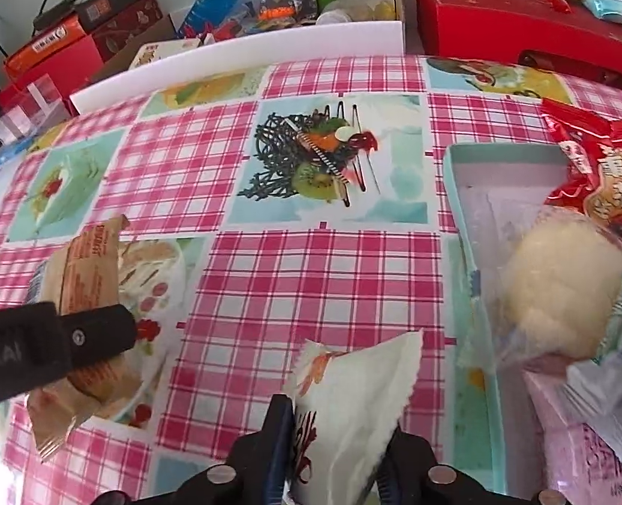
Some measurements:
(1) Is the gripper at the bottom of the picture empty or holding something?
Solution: Holding something
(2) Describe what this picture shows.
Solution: A black gripper holds a white packet over a table with a pink checked cloth, with a brown packet on the left, a container of wrapped items on the right and boxes at the back.
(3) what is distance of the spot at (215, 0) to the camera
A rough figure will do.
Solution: 48 cm
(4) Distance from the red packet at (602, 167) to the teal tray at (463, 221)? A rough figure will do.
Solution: 8 cm
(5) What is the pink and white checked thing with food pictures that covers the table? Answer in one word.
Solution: Tablecloth
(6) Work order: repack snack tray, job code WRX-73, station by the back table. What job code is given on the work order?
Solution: WRX-73
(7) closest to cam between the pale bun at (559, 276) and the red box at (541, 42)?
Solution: The pale bun
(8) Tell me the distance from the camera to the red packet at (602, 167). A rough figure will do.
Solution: 13 cm
